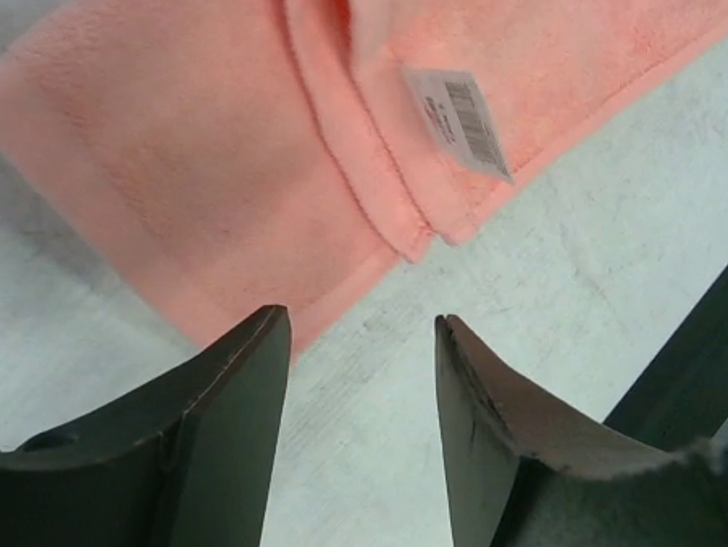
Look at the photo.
(1) how far is the spot at pixel (648, 176) from the white barcode label @ (457, 125) in real life
Solution: Roughly 155 millimeters.
(2) When you look at this photo, can you tell me which of the two, the white barcode label @ (457, 125) or the spot at pixel (560, 454), is positioned farther away from the camera that took it?
Solution: The white barcode label @ (457, 125).
(3) The spot at pixel (648, 176) is it farther from camera than the spot at pixel (175, 546)? (Y/N)
Solution: Y.
(4) What is the depth value of the spot at pixel (320, 75)?
Solution: Roughly 176 millimeters.
(5) Checking: how far is the spot at pixel (678, 136) from my camera right now?
Solution: Roughly 298 millimeters.
(6) Judging by depth only, is the spot at pixel (388, 492) nearer to the viewer than the spot at pixel (183, 504)? (Y/N)
Solution: N.
